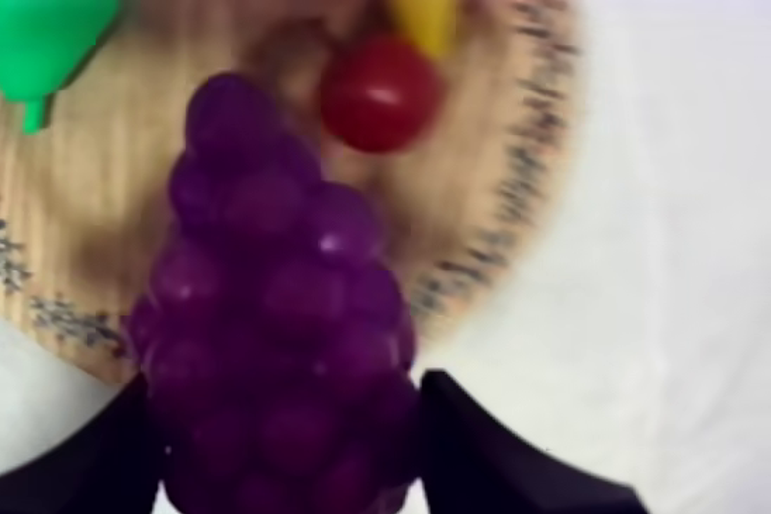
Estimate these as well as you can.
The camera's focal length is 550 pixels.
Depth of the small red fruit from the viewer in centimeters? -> approx. 18.0 centimeters
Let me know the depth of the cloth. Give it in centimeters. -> approx. 26.3 centimeters
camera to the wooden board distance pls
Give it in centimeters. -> approx. 22.9 centimeters
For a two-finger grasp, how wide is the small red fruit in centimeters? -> approx. 4.0 centimeters
